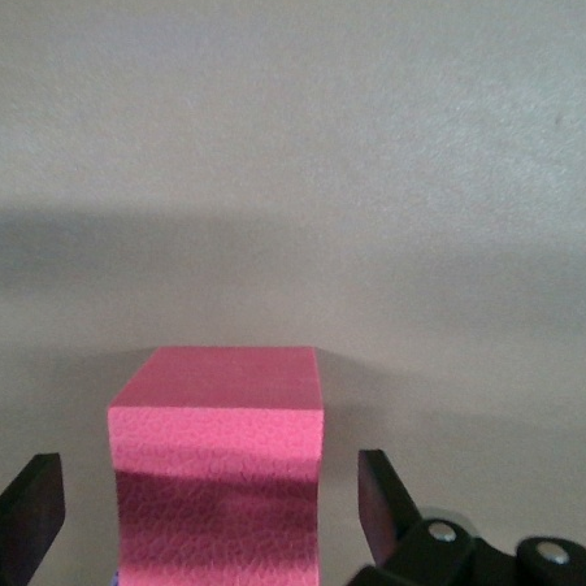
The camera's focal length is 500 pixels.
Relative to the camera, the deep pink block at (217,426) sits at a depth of 13.6 centimeters.
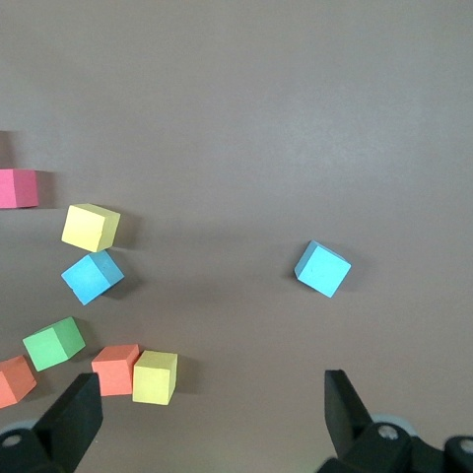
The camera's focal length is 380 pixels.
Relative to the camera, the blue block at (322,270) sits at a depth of 56.5 centimeters.
